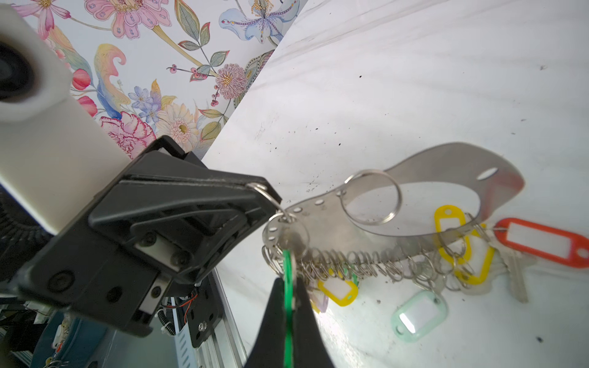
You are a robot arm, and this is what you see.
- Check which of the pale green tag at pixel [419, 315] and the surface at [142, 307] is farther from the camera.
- Farther: the pale green tag at pixel [419, 315]
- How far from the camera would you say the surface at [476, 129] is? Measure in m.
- It's roughly 0.202 metres from the lens.
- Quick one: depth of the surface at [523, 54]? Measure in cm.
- 20.2 centimetres or so.
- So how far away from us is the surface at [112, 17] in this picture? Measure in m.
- Maybe 0.405 metres.
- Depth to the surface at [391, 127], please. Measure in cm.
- Roughly 25.8 centimetres from the viewpoint.
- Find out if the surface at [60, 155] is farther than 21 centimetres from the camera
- no
